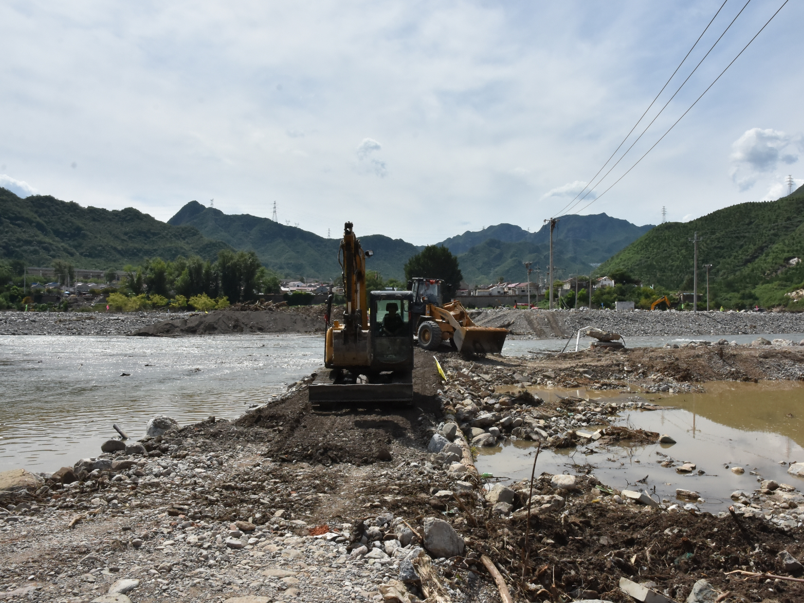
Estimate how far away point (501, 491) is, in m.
6.21
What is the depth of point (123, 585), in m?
3.98
